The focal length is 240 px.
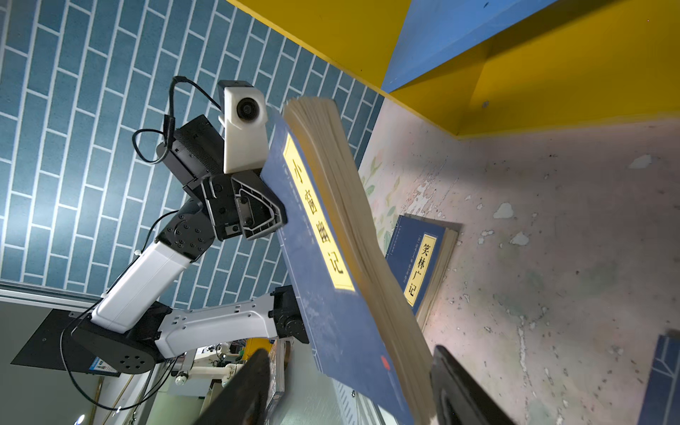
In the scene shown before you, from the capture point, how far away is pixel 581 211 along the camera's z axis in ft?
0.654

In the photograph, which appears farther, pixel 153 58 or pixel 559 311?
pixel 153 58

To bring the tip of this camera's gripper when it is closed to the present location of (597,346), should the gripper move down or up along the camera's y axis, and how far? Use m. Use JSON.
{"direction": "down", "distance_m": 0.031}

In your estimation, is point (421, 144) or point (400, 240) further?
point (421, 144)

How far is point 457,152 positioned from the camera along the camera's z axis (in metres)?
0.351

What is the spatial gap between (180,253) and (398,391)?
0.310 m

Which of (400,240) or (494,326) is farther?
(400,240)

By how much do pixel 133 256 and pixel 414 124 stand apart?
30.30 inches

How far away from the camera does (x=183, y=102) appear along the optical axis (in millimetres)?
586

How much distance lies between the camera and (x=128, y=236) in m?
0.622

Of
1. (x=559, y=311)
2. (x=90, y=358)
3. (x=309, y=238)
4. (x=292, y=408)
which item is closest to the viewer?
(x=309, y=238)

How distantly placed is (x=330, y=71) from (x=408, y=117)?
300 millimetres

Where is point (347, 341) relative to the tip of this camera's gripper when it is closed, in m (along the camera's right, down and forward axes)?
(0.003, 0.024, 0.065)

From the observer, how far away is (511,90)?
283mm

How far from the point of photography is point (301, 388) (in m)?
0.614

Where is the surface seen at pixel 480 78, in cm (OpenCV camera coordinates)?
(18.6, -18.6, 33.1)

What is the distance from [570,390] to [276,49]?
772 mm

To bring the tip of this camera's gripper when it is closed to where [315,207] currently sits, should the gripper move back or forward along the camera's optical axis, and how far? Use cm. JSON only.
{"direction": "forward", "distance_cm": 4.4}

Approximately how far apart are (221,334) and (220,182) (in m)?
0.294

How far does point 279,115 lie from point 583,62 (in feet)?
0.921

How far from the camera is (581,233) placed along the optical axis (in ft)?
0.638

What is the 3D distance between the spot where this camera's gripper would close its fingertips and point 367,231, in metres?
0.058

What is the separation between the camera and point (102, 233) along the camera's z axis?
60.4cm

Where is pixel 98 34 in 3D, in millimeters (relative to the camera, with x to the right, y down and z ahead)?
(-529, -377, 514)

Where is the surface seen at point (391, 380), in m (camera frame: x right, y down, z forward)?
(0.024, 0.078, 0.126)

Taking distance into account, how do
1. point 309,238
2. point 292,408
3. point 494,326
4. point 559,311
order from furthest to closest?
point 292,408, point 494,326, point 559,311, point 309,238

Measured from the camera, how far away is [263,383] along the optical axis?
3.15 inches
